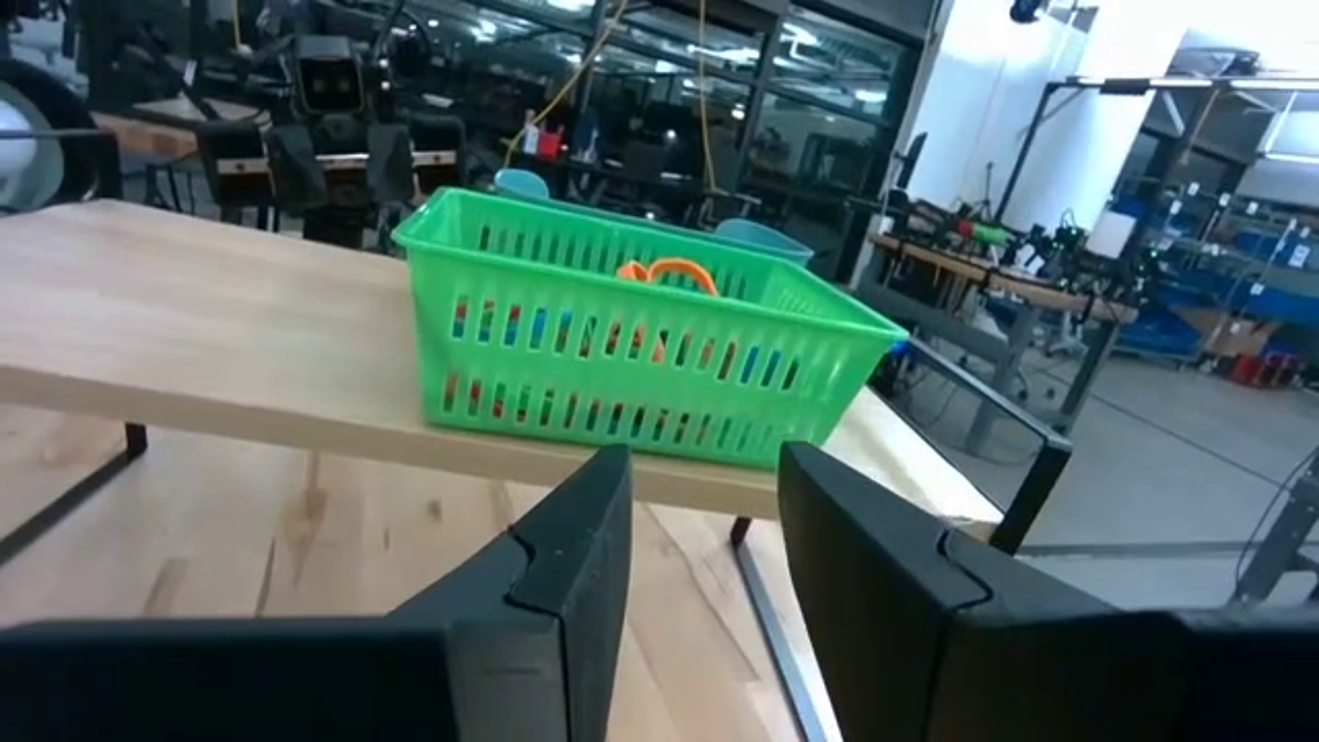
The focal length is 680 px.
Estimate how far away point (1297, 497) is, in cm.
225.9
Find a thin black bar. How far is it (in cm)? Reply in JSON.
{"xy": [52, 514], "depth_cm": 33.0}
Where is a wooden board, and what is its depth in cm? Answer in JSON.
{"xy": [198, 326], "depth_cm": 23.4}
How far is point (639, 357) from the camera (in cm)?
19.9
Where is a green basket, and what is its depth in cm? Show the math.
Position in the image: (584, 357)
Opposite edges: (416, 302), (873, 366)
Size in the image = sqrt((873 - 416)^2 + (366 - 302)^2) = 461 px
Real size ≈ 13.6 cm
Distance from the camera = focal length * real size / size in the image = 680 * 13.6 / 461 = 20.1 cm
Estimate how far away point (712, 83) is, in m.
4.539
